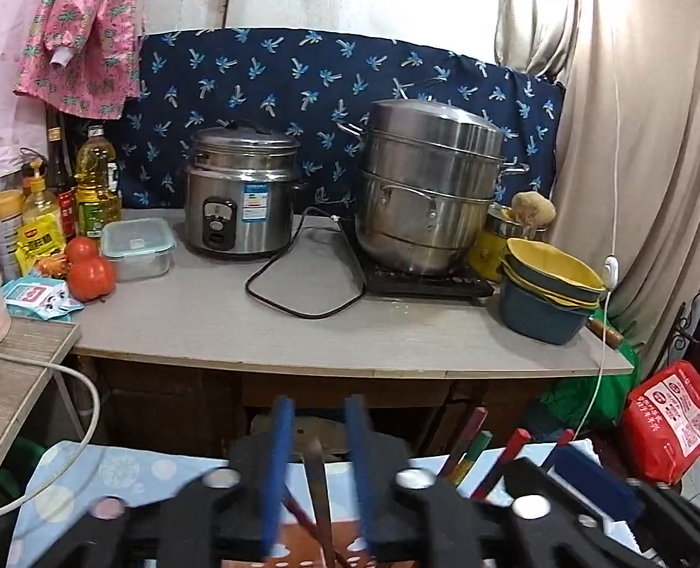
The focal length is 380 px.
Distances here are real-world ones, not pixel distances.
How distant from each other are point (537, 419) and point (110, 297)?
100.3cm

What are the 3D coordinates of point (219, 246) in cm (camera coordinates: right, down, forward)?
(-25.7, -7.6, 72.4)

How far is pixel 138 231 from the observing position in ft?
2.240

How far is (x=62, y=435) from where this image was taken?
0.494m

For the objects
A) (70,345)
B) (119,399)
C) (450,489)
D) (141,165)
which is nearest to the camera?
(450,489)

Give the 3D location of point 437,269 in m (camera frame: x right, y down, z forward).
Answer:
(0.175, -0.029, 0.746)

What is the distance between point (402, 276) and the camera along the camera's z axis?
0.732 m

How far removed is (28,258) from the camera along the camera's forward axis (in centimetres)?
52.8

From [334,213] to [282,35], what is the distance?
526 mm

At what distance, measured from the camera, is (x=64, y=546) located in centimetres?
4.5

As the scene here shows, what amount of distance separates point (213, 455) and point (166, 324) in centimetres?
38.2

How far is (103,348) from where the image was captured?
1.510 ft

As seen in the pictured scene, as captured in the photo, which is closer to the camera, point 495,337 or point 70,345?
point 70,345

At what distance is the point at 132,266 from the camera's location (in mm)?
612

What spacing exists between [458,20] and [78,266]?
1.173 metres

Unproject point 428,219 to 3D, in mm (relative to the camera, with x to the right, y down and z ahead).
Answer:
(142, -116, 672)

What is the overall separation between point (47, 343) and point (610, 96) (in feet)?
4.382

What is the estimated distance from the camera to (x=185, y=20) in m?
0.804

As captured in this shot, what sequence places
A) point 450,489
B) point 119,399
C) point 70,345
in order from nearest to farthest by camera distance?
1. point 450,489
2. point 70,345
3. point 119,399

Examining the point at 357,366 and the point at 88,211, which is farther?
the point at 88,211

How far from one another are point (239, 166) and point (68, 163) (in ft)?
1.423

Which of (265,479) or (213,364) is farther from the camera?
(213,364)

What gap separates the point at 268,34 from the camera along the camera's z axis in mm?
784
